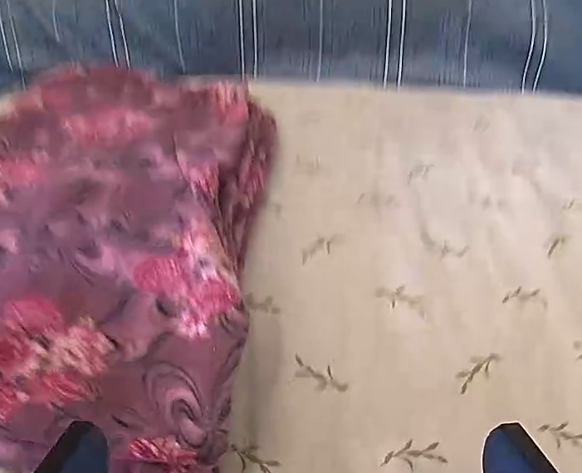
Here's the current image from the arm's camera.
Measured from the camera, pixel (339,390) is 21.7cm away.
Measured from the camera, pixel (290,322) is 24.3cm away.
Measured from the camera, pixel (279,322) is 24.3cm away.
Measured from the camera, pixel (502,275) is 25.8cm away.
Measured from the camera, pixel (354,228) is 28.7cm away.
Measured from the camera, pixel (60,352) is 19.3cm away.
